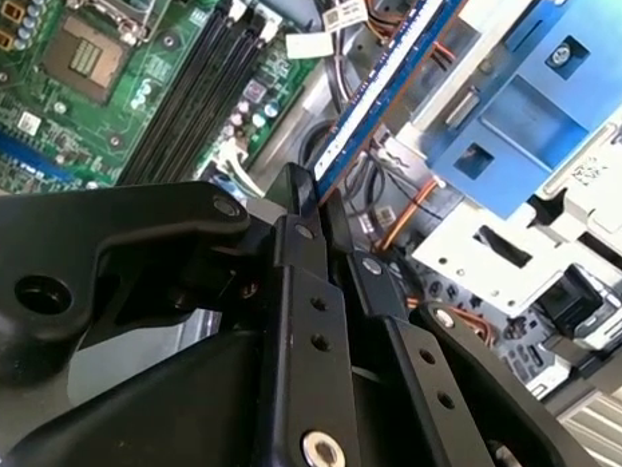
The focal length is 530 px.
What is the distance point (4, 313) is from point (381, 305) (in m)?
0.07

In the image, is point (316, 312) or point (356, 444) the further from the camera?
point (316, 312)

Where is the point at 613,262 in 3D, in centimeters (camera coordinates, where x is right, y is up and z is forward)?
(12.6, -1.2, 22.7)

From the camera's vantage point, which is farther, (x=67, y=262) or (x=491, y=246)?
(x=491, y=246)

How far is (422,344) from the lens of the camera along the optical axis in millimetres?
99

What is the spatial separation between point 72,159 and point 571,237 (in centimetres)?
29.4

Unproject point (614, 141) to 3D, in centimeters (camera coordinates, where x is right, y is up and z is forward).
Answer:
(11.2, 3.4, 20.1)

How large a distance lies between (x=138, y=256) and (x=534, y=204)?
0.17 metres

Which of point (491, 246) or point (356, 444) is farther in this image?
point (491, 246)

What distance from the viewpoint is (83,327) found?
68 mm

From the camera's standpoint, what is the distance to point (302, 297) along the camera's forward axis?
0.304ft

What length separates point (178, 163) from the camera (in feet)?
1.12

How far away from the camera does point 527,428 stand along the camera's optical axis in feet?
0.31

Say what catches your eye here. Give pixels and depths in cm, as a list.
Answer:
- thin blue ram (395,71): 13.8 cm

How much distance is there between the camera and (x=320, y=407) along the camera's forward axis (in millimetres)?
71

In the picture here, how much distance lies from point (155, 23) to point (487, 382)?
271 mm

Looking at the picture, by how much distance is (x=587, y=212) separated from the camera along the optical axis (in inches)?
8.44

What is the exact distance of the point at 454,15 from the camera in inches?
4.98
